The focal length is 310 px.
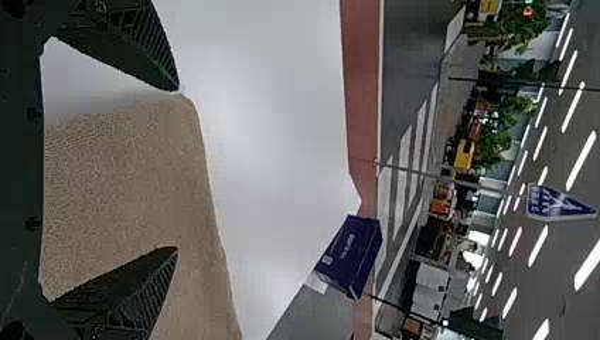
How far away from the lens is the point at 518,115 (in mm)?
10608

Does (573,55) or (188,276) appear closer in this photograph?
(188,276)

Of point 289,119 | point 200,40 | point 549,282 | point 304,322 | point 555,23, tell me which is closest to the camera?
point 200,40

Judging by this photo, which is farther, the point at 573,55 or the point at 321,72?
the point at 573,55

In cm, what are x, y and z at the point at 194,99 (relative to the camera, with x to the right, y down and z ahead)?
(-11.5, -7.5, 33.3)

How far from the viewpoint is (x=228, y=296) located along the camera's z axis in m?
0.43

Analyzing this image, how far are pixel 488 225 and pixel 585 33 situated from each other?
237.98 inches

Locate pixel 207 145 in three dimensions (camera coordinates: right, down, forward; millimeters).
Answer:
(-110, -28, 363)

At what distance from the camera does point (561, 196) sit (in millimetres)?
2836

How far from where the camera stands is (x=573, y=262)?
4.79m

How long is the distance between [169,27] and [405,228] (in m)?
6.81

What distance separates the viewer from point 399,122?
4.38 meters

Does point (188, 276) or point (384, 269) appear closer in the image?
point (188, 276)

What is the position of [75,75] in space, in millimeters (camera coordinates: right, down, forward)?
(-169, -70, 228)

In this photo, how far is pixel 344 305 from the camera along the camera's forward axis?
165.50 inches

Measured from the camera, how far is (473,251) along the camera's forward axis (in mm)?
10261

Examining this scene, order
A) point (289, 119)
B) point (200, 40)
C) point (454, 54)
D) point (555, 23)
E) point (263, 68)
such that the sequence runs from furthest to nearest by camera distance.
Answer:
point (555, 23), point (454, 54), point (289, 119), point (263, 68), point (200, 40)

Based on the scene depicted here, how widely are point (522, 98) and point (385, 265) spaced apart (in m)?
9.01

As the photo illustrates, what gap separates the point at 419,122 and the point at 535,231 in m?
4.21

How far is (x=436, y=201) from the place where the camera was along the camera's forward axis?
8537 mm

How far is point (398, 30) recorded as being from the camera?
352.2 cm

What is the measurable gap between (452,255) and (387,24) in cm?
827.8

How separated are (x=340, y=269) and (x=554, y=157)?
784.8 centimetres
